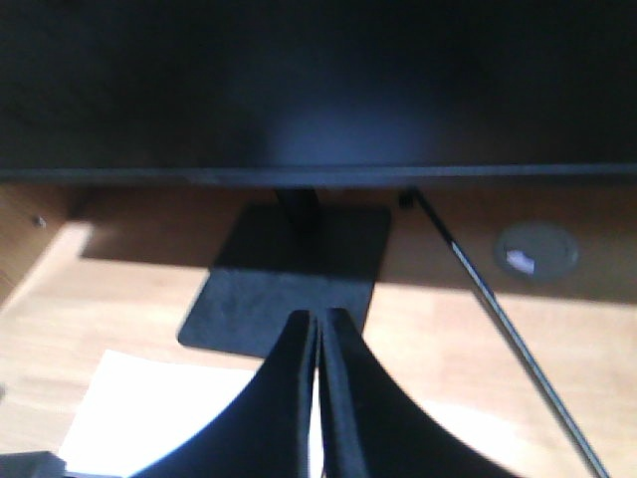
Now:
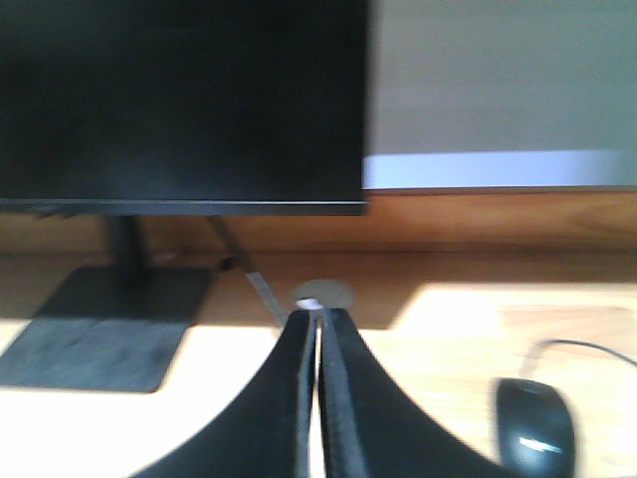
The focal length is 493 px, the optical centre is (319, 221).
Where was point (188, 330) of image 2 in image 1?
[375, 289]
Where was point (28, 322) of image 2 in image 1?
[208, 274]
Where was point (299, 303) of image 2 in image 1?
[505, 256]
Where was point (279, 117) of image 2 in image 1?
[516, 44]
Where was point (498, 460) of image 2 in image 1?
out of view
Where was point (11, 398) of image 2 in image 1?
[205, 366]
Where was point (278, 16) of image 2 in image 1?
out of view
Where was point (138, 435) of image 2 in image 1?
hidden
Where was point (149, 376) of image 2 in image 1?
hidden
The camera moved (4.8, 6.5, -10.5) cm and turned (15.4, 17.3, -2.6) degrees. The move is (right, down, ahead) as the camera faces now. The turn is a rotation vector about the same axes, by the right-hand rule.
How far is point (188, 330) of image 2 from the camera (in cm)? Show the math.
In image 1: (375, 289)
Lens distortion: small
Without the rotation = (375, 289) rotated by (-15.4, -17.3, 2.6) degrees = (216, 435)
Parallax in y = 435 - 330 = 105 px
Pixels from centre = 435 - 221 = 214 px
Depth = (focal length · move down - pixels from centre · move ahead) / parallax = (493 · 6.5 - 214 · (-10.5)) / 105 = (3204.5 - (-2247)) / 105 = 5451.5 / 105 = 51.9 cm
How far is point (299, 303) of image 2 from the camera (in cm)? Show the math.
In image 1: (505, 256)
Lens distortion: small
Without the rotation = (505, 256) rotated by (-15.4, -17.3, 2.6) degrees = (348, 394)
Parallax in y = 394 - 303 = 91 px
Pixels from centre = 394 - 221 = 173 px
Depth = (focal length · move down - pixels from centre · move ahead) / parallax = (493 · 6.5 - 173 · (-10.5)) / 91 = (3204.5 - (-1816.5)) / 91 = 5021 / 91 = 55.2 cm
